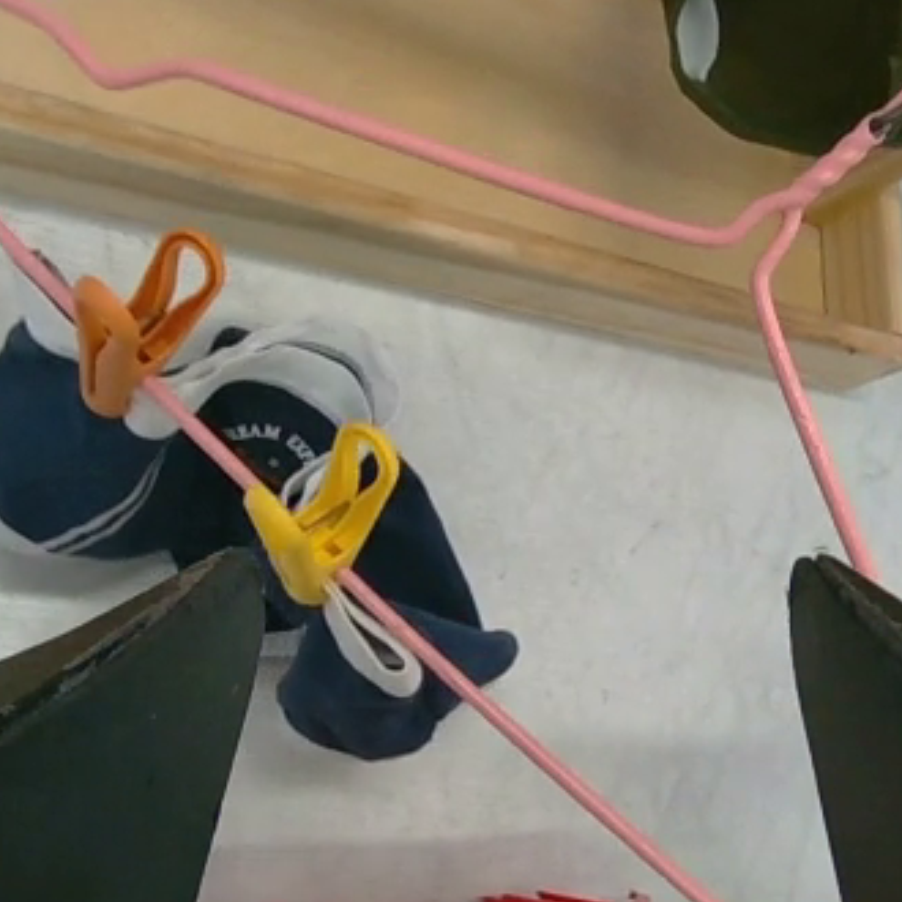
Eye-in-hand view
**Question:** With col = int(2 * x / width), which index would the yellow clip at x=312, y=542 get, column 0 or column 1?
**Answer:** Column 0

**Question:** Suppose the image were accidentally flipped horizontally. Would the yellow clip at x=312, y=542 then show up to the right or left of the orange clip at x=129, y=337?
**Answer:** Left

**Question:** If a wipe transition reveals the image starting from the left edge, is the gripper revealed after or before the orange clip at x=129, y=337?
**Answer:** After

